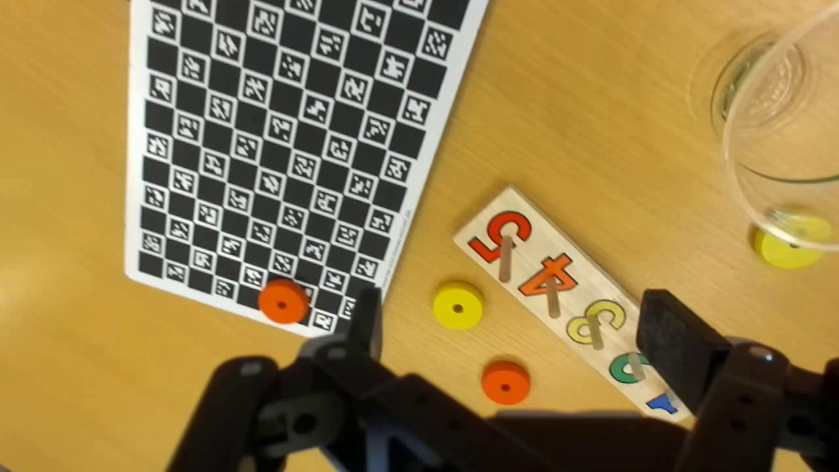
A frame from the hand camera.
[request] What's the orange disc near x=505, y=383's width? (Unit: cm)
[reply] 3.7 centimeters.
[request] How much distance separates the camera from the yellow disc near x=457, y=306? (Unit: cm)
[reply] 35.3 centimeters.
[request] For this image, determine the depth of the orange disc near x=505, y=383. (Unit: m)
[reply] 0.367 meters.
